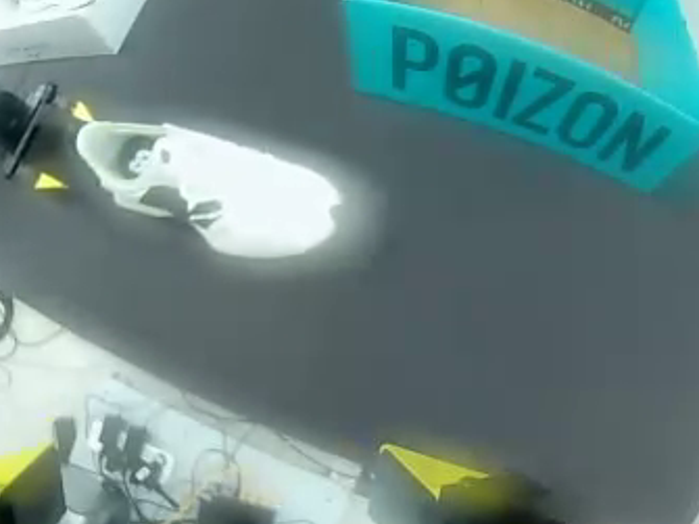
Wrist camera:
[request] Range to the sneaker at 211,191?
[reply] 40.3 cm.
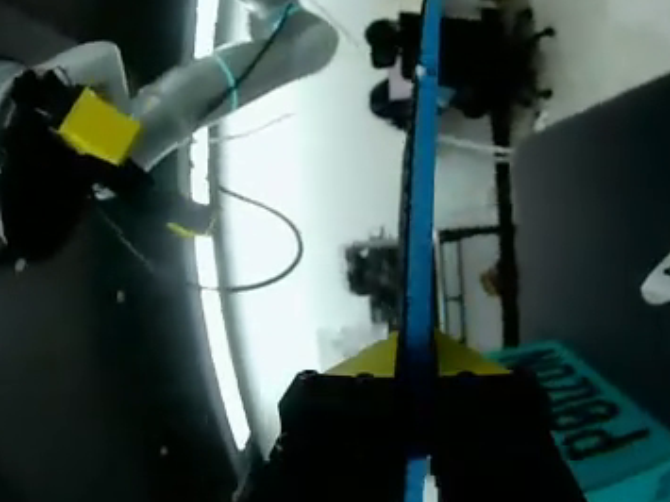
[request] Range to pixel 567,161?
[reply] 54.8 cm.
